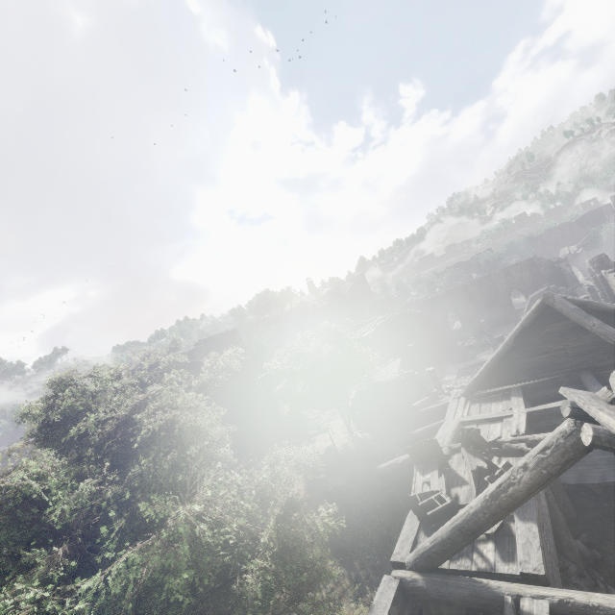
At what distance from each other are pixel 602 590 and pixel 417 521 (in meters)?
5.56

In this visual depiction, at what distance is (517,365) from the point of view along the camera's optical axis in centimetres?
1273

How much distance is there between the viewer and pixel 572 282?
115ft

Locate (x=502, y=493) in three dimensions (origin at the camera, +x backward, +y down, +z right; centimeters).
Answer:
(-504, 305, 319)

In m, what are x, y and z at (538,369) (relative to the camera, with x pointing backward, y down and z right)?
(-12.34, 2.49, 9.28)

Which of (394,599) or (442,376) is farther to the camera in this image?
(442,376)

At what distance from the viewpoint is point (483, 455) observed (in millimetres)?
8883

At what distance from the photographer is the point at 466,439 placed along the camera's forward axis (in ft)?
30.0

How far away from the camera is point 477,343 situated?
34.3 m

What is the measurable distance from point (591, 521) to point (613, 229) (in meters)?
77.7

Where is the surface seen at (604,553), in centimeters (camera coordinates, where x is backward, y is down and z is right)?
(-905, 726, 876)

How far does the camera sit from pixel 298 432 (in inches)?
1102

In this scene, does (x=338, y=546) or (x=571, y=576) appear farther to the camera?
(x=338, y=546)

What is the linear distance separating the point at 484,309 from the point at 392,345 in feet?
51.7

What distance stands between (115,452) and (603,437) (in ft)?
31.9

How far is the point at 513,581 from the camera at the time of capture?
547 centimetres

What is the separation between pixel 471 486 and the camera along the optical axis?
7.77 meters

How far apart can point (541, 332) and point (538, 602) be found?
992cm

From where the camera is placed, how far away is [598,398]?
4.07 metres

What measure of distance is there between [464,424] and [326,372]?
26.1ft

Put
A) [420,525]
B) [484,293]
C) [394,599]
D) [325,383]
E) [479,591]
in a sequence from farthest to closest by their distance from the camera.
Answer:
[484,293] → [325,383] → [420,525] → [394,599] → [479,591]

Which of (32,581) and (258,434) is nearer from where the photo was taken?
(32,581)

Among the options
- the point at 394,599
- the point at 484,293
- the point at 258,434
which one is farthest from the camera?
the point at 484,293
